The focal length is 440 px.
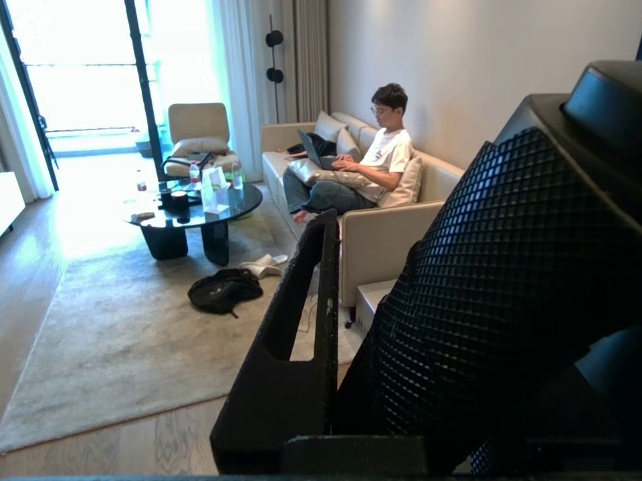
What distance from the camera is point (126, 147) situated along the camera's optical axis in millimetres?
4294

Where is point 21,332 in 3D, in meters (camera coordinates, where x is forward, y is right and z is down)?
(2.294, -1.519, 0.470)

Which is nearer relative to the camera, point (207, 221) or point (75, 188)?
point (207, 221)

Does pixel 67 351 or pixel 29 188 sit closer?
pixel 67 351

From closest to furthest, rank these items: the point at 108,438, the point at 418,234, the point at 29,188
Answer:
the point at 108,438, the point at 418,234, the point at 29,188

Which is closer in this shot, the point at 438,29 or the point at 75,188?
the point at 438,29

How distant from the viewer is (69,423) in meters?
1.787

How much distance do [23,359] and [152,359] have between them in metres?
0.616

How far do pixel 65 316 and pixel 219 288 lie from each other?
81.5 centimetres

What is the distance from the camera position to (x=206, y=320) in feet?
7.628

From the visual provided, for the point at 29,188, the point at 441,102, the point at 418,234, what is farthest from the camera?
the point at 29,188

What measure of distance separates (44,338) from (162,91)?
93.16 inches

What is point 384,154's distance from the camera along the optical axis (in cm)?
259.8

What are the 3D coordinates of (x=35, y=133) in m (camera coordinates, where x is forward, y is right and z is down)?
(3.558, -2.241, -0.839)

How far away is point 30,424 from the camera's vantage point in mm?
1790

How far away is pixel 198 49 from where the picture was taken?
3.745m

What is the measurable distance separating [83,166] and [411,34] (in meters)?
3.207

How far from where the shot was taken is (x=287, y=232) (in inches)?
125.34

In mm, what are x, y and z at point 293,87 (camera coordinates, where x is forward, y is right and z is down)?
(3945, -237, -1382)

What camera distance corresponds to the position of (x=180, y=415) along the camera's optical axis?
70.56 inches

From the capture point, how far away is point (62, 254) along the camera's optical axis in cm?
298.2

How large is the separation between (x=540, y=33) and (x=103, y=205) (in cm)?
335.1

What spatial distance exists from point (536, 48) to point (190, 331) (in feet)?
6.802
